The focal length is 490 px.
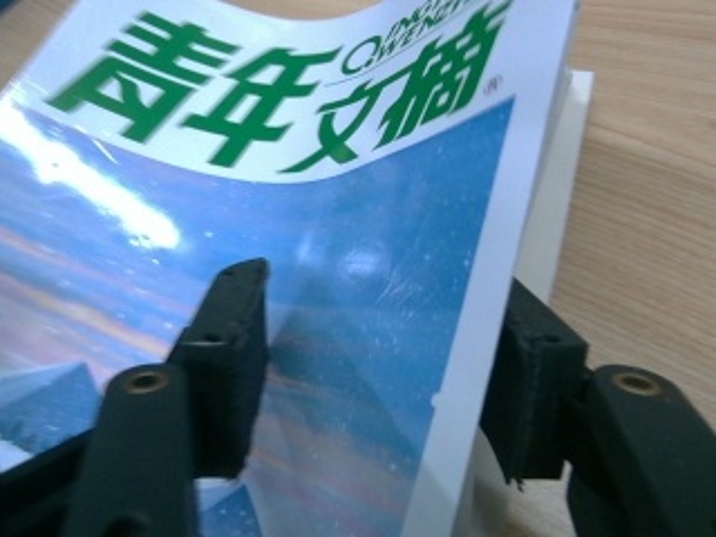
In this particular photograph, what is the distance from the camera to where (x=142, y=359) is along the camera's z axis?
0.112 metres

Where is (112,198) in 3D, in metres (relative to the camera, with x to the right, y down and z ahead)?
(-0.079, -0.023, 0.151)

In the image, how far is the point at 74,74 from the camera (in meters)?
0.167

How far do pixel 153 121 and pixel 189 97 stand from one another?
1.6 centimetres

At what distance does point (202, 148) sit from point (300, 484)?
0.377 ft

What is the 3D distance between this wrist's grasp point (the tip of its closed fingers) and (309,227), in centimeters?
2.5

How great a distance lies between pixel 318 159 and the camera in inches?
5.65

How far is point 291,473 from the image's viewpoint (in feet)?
0.292

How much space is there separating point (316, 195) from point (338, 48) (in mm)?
71

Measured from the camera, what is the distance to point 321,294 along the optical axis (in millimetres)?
108

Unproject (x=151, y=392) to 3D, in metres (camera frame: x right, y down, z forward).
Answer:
(-0.028, 0.017, 0.063)

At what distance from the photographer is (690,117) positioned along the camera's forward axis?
16.0 cm

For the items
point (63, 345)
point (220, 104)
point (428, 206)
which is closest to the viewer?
point (428, 206)

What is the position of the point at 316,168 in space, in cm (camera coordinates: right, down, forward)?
(-1.2, -2.9, 14.1)

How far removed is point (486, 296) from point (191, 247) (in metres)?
0.087

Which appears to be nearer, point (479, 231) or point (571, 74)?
point (479, 231)

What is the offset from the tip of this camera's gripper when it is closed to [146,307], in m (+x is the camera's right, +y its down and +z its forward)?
(-0.055, 0.004, 0.010)

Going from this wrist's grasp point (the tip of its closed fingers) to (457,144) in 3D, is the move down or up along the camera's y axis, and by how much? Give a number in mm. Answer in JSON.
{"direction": "up", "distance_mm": 31}

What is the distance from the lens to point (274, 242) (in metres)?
0.128

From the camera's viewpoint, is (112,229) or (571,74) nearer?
(112,229)

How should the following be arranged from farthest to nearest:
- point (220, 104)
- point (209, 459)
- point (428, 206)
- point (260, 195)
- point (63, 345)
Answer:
point (220, 104) → point (260, 195) → point (63, 345) → point (428, 206) → point (209, 459)

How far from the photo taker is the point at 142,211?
0.146 m

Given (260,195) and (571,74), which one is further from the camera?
(571,74)

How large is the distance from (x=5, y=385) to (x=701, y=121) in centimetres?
21.1

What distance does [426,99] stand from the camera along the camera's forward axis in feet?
0.375

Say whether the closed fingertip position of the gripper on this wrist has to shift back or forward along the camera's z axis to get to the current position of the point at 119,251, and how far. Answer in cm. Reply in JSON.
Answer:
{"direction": "forward", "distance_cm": 2.4}

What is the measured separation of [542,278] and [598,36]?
0.104 meters
